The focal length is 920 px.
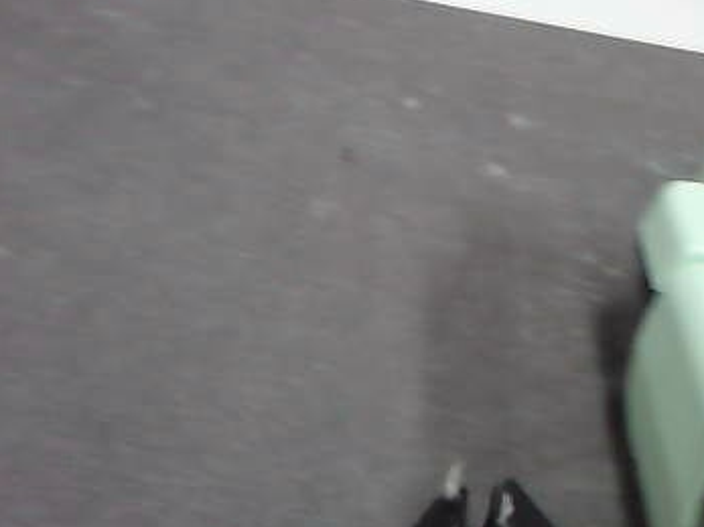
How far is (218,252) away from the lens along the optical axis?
0.37m

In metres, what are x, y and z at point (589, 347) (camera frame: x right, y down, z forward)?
(0.092, 0.033, 0.348)

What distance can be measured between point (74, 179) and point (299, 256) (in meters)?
0.10

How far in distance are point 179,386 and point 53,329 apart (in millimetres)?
49

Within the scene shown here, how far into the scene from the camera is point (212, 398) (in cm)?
30.2

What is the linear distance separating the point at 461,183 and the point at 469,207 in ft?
0.08

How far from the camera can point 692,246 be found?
27.0cm

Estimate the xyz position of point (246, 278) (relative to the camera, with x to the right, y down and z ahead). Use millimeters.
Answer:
(-39, 6, 358)

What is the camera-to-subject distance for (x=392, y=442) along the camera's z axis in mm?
294

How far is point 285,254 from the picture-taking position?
0.38m

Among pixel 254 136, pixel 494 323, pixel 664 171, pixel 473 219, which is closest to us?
pixel 494 323

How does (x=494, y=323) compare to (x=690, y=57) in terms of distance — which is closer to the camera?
(x=494, y=323)

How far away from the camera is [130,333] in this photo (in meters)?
0.32

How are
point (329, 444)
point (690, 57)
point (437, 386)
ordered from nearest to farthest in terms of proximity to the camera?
point (329, 444)
point (437, 386)
point (690, 57)

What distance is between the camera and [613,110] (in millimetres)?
561

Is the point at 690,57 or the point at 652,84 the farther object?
the point at 690,57

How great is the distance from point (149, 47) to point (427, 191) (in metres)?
0.19

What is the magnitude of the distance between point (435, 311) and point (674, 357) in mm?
121

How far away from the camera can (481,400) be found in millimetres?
316

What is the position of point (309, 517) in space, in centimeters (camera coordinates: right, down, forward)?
(-1.2, 7.3, 26.5)

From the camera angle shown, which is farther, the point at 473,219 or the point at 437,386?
the point at 473,219

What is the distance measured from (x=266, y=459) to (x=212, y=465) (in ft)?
0.05

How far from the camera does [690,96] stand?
0.60 metres
